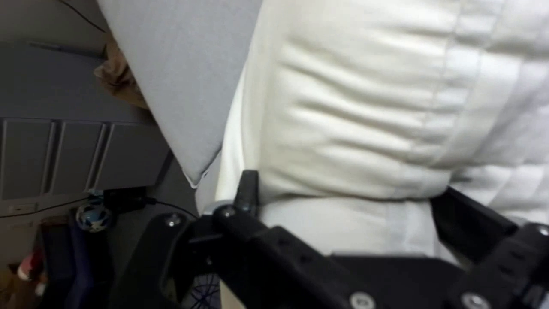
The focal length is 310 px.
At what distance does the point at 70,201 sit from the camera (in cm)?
216.6

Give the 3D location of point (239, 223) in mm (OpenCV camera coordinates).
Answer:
(-13, 24, 107)

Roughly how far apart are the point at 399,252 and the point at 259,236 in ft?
0.195

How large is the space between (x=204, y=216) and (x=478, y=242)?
9.1 centimetres

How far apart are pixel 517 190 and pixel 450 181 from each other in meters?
0.025

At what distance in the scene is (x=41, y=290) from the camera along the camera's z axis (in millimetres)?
2078

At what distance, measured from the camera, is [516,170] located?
0.431 feet

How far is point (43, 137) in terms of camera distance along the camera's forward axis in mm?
1118

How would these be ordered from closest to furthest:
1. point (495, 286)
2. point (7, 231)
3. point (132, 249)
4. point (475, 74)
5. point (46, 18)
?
point (495, 286), point (475, 74), point (46, 18), point (132, 249), point (7, 231)

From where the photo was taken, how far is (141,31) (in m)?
0.721

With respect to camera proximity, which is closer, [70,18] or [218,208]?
[218,208]

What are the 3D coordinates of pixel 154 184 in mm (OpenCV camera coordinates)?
(-625, 155, 1604)

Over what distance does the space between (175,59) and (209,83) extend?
129mm

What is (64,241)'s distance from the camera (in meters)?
2.146

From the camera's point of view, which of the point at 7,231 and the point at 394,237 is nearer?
the point at 394,237

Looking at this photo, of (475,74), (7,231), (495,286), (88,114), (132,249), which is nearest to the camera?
(495,286)

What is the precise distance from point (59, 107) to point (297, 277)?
54.06 inches

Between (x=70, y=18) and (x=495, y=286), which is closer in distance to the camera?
(x=495, y=286)

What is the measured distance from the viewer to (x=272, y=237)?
9.3 cm

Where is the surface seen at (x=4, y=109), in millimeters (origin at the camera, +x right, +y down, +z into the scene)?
(-914, -150, 1054)

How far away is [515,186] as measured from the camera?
13.1cm

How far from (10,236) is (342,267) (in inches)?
111.09

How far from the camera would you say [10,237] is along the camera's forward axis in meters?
2.156
